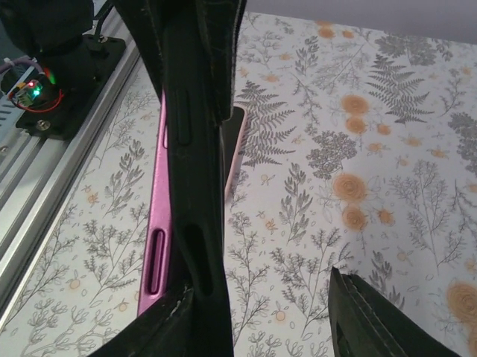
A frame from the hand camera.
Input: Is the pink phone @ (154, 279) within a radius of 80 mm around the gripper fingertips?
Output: Yes
